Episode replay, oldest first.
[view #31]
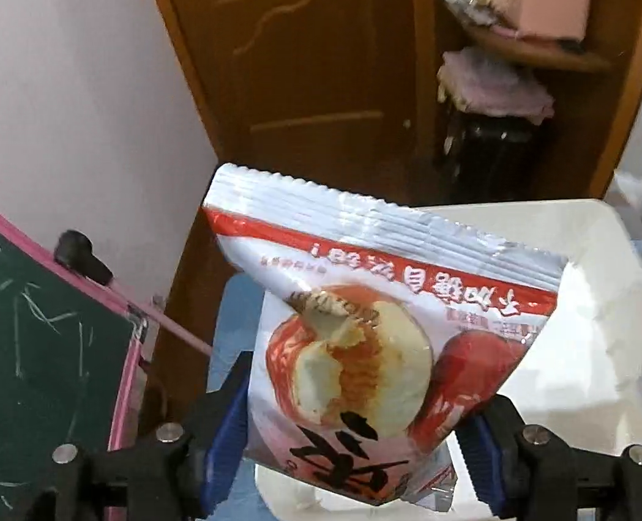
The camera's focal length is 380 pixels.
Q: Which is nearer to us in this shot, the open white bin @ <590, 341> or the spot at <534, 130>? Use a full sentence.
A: Comparing how far the open white bin @ <590, 341> and the spot at <534, 130> are from the camera, the nearer is the open white bin @ <590, 341>.
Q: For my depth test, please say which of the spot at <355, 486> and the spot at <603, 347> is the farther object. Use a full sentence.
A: Comparing the spot at <355, 486> with the spot at <603, 347>, the object at greater depth is the spot at <603, 347>.
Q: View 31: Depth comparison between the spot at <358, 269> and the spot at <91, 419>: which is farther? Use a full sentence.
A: Checking the spot at <358, 269> against the spot at <91, 419>, the farther from the camera turns out to be the spot at <91, 419>.
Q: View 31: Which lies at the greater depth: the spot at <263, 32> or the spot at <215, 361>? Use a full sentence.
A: Ranking the spot at <263, 32> and the spot at <215, 361> by depth, the farther comes out as the spot at <263, 32>.
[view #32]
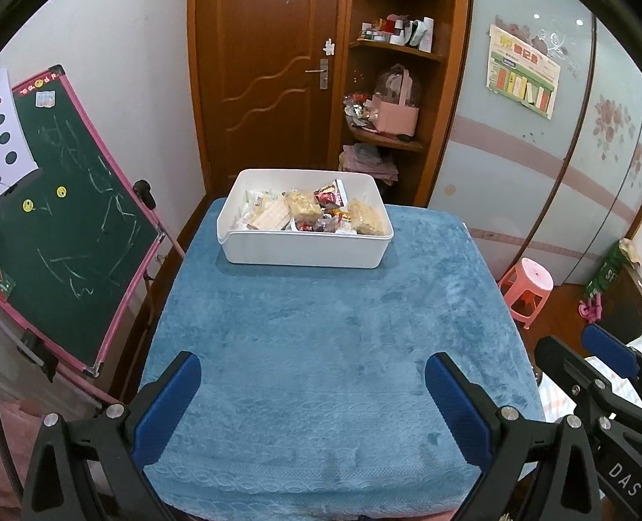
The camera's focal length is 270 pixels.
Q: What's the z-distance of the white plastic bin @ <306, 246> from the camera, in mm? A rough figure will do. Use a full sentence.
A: The camera is separated from the white plastic bin @ <306, 246> by 464 mm.
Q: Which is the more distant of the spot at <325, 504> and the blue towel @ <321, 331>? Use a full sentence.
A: Between the spot at <325, 504> and the blue towel @ <321, 331>, the object deeper in the scene is the blue towel @ <321, 331>.
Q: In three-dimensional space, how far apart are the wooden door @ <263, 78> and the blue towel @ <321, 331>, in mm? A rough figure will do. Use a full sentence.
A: The direct distance between the wooden door @ <263, 78> and the blue towel @ <321, 331> works out to 1510 mm.
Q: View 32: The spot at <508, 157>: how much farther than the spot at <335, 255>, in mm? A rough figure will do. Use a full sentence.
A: The distance from the camera to the spot at <508, 157> minus the distance to the spot at <335, 255> comes out to 449 mm.
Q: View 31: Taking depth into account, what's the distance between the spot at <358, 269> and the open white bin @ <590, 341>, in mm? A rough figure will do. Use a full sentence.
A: The distance of the spot at <358, 269> from the open white bin @ <590, 341> is about 340 mm.
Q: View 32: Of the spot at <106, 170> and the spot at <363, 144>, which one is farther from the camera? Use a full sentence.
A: Comparing the spot at <363, 144> with the spot at <106, 170>, the object at greater depth is the spot at <363, 144>.
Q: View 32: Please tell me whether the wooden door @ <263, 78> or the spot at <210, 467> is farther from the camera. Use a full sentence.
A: Seen from the camera, of the wooden door @ <263, 78> and the spot at <210, 467> the further one is the wooden door @ <263, 78>.
